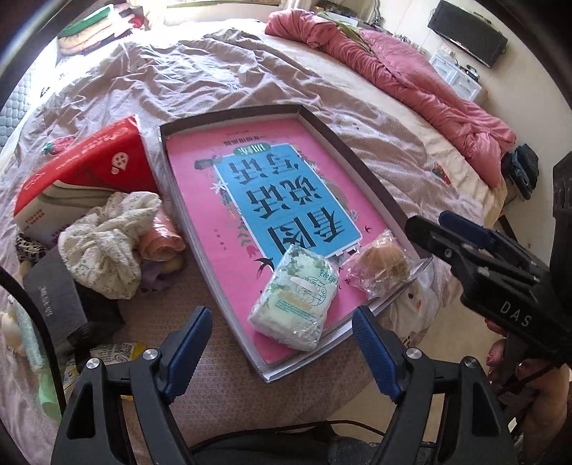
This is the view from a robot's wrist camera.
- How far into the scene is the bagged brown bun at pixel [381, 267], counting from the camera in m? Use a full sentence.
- The range from the camera to the bagged brown bun at pixel [381, 267] is 0.187 m.
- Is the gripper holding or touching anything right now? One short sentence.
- No, its jaws are open and not holding anything.
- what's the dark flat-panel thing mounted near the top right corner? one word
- TV
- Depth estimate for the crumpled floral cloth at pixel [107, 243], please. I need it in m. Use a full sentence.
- Seen from the camera, the crumpled floral cloth at pixel [107, 243] lies at a depth of 0.112 m.
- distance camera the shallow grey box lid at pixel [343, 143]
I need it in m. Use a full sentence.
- The distance between the camera and the shallow grey box lid at pixel [343, 143] comes out to 0.271 m.
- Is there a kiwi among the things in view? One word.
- No
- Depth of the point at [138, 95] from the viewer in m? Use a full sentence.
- Looking through the camera, the point at [138, 95] is about 0.287 m away.
